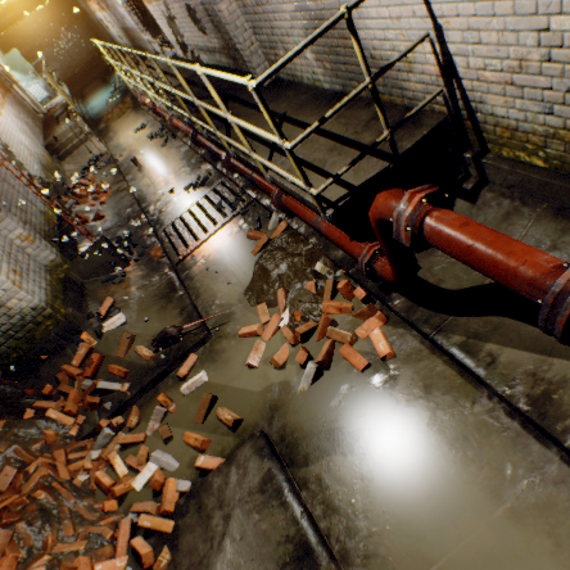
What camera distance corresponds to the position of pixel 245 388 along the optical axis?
4244 millimetres

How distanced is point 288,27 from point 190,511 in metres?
5.44

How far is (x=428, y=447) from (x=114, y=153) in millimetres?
12667

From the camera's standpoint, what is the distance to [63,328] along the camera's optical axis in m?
5.61

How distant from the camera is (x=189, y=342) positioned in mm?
5006

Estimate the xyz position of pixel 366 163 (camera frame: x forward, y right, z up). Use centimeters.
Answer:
(395, 78, 113)

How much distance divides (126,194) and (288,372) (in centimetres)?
715

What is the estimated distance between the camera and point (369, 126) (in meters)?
4.37

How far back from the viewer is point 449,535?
252cm

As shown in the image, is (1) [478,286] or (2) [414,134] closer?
(1) [478,286]

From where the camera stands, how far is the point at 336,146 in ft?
14.5

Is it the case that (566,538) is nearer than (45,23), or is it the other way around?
(566,538)

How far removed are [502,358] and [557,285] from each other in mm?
1592

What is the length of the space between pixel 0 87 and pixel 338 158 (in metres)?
14.7

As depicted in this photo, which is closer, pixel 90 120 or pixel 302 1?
pixel 302 1

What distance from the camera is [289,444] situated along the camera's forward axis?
140 inches

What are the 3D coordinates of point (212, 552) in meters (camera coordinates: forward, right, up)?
(3.05, -0.56, -2.08)

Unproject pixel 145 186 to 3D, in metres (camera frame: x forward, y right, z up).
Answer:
(9.67, -3.12, 2.17)

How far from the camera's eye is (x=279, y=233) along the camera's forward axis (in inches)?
224

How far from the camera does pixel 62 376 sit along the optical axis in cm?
545

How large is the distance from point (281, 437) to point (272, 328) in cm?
127

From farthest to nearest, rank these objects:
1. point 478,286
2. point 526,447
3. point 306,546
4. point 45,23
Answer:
point 45,23, point 478,286, point 306,546, point 526,447

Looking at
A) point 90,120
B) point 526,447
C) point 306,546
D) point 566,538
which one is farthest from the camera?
point 90,120
